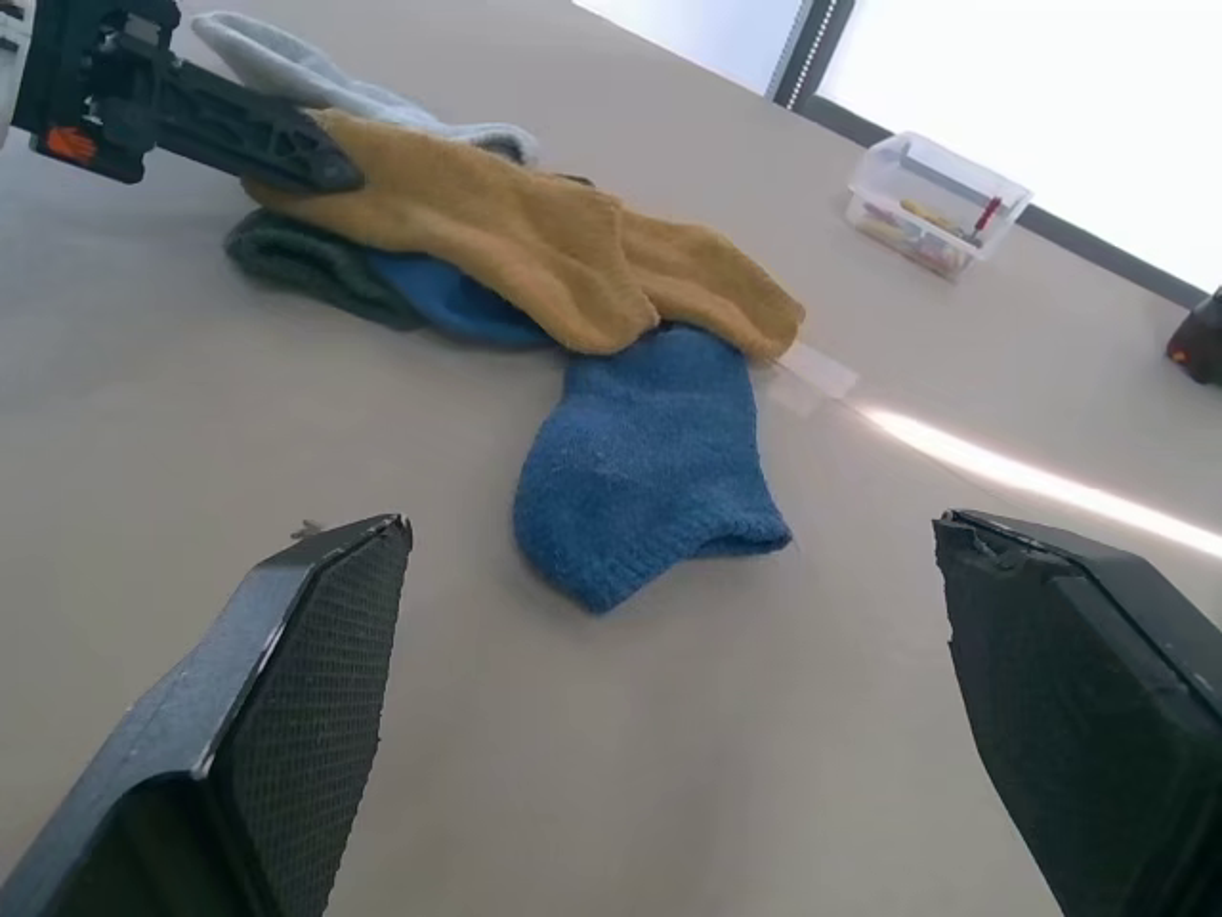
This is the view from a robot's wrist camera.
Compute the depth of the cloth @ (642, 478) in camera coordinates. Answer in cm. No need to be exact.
24

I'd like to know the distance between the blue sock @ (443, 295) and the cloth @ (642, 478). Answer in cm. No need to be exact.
11

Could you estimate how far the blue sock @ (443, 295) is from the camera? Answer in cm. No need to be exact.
28

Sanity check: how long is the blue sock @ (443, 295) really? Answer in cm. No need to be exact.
7

